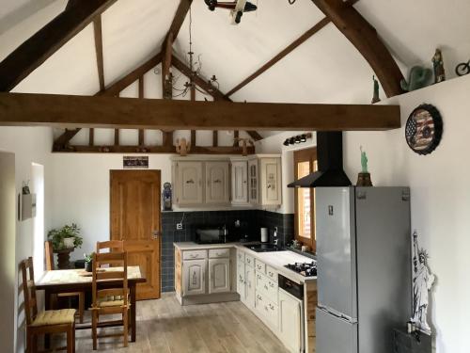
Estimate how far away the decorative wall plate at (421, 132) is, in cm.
325.2
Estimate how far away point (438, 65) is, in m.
3.10
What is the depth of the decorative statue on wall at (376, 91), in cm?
380.1
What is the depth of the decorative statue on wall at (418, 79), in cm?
334.8
